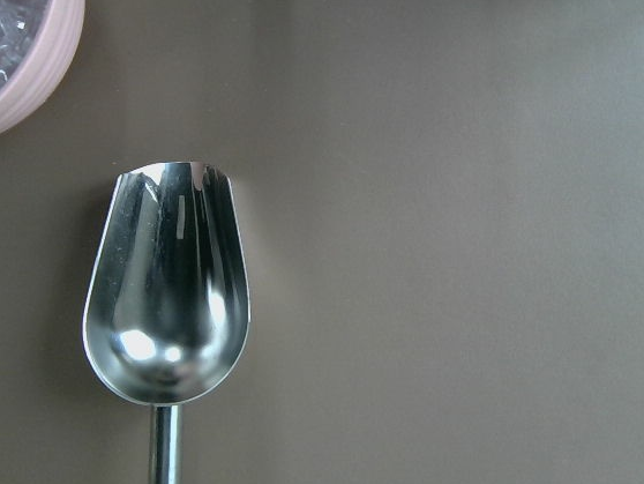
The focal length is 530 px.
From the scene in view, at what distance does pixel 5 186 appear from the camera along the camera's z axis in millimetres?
348

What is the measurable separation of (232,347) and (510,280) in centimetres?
18.1

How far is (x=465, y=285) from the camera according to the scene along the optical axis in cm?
34.7

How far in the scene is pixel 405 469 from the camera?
351 millimetres

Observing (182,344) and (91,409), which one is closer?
(182,344)

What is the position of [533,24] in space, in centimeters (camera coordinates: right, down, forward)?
(13.6, -13.9, 34.1)

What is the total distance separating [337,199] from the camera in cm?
34.6

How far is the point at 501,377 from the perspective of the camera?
349 mm

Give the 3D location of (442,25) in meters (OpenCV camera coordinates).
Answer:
(0.078, -0.139, 0.342)

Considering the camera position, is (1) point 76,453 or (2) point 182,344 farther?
(1) point 76,453

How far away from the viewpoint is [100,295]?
0.32 meters

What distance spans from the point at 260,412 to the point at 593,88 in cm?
30.0

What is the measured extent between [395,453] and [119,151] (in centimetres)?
26.7

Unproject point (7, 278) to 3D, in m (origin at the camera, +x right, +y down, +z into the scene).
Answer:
(-0.208, 0.024, 0.350)

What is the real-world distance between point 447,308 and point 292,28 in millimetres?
208

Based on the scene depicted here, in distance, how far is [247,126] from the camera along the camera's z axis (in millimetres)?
345

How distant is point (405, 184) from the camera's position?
1.133ft

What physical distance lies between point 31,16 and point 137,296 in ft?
0.55

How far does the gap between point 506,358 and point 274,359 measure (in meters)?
0.15

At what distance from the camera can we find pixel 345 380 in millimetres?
350
